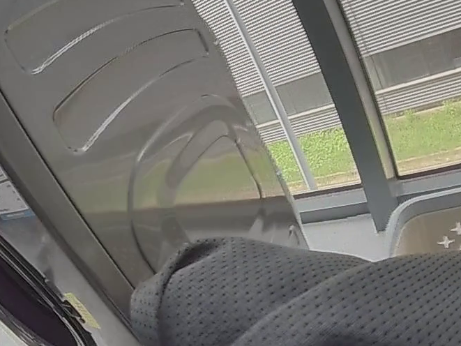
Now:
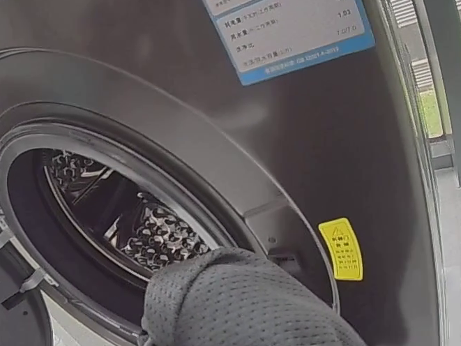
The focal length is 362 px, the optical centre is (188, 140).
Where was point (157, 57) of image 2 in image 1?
out of view
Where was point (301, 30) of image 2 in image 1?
[9, 202]
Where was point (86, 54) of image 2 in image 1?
out of view
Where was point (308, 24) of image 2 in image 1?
[10, 200]
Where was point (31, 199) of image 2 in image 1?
out of view
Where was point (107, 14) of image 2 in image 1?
out of view
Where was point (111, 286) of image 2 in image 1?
[32, 308]
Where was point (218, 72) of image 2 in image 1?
out of view
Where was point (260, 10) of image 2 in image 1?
out of view
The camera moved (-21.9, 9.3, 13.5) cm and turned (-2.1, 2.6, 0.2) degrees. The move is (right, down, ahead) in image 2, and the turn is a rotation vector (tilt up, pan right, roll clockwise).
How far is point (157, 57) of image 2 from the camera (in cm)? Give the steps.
In image 1: out of view, so can't triangulate
Estimated depth ~ 19.4 cm
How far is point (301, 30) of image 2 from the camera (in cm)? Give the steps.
In image 1: (9, 202)
Lens distortion: too large to triangulate
Estimated depth ~ 15.3 cm
